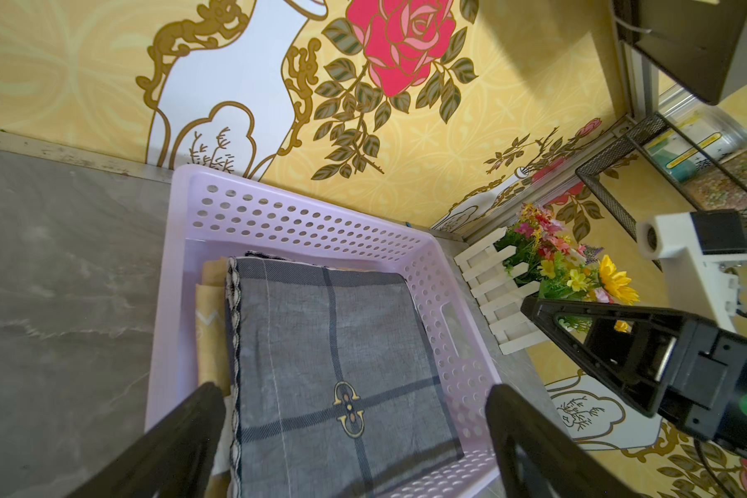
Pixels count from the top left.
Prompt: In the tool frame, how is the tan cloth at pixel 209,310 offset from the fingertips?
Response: 4.4 in to the left, 2.3 in down and 4.4 in forward.

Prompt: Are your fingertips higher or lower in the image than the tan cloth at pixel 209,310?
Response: Lower.

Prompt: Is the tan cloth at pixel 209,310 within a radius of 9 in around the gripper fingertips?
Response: Yes.

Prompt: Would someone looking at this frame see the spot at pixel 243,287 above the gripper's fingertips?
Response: Yes.

